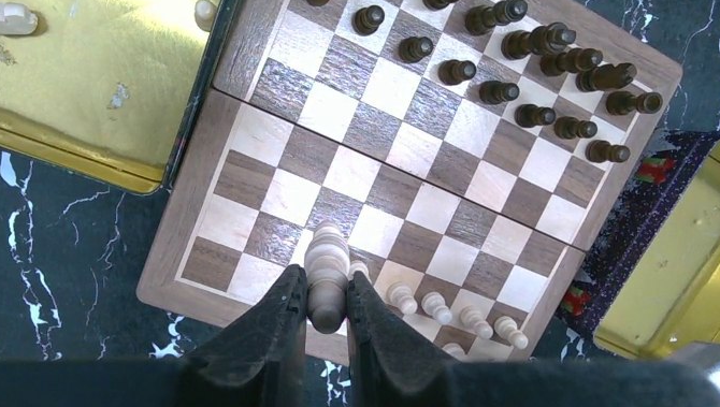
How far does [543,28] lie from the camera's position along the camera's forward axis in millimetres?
265

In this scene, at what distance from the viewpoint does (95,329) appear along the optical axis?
0.31 meters

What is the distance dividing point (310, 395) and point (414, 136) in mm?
214

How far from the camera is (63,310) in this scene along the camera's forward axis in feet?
0.99

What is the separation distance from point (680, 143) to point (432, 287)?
0.662 ft

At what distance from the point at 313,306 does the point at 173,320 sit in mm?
233

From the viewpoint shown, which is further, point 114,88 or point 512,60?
point 512,60

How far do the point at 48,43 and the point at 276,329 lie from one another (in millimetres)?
270

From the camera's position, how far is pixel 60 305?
0.30 meters

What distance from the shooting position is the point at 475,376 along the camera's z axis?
0.03 meters

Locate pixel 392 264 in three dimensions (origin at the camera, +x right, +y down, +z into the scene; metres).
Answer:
(0.022, 0.042, 0.320)

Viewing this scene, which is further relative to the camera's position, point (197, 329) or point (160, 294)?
point (197, 329)

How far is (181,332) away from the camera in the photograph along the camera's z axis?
32.3 cm

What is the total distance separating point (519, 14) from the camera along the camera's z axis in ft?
0.83

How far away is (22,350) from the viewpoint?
0.30 meters

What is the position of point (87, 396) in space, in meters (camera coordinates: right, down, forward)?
(-0.019, 0.013, 0.030)

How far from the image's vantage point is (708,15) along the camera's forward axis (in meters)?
0.36

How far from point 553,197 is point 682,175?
0.275ft

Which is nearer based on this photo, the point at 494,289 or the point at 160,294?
the point at 160,294

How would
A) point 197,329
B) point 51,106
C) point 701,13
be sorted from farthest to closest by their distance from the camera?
point 701,13, point 197,329, point 51,106

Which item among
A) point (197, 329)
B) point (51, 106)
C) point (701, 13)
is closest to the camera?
point (51, 106)

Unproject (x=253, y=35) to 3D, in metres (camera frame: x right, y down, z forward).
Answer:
(-0.062, -0.097, 0.269)

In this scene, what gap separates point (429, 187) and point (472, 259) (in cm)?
6.3
